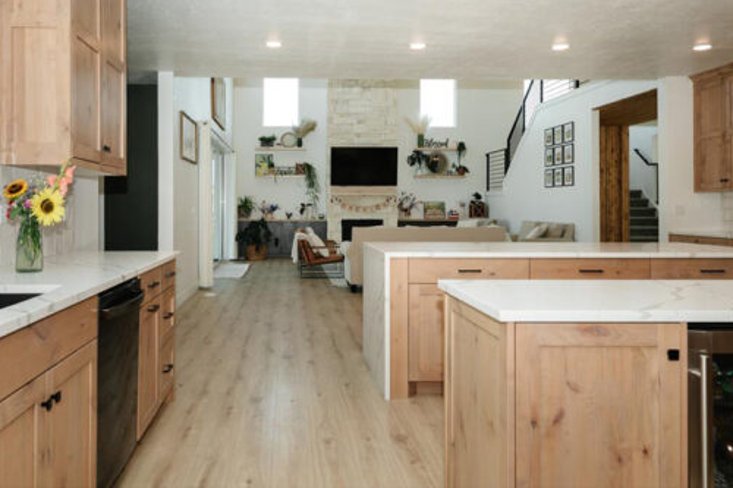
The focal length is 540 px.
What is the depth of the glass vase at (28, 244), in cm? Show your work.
Edges: (29, 216), (28, 272)
Actual size ≈ 22.8 cm
Size in pixels = √((29 - 28)² + (272 - 216)²) = 56 px
Distance = focal length × actual size / size in pixels = 540 × 22.8 / 56 = 219.9 cm
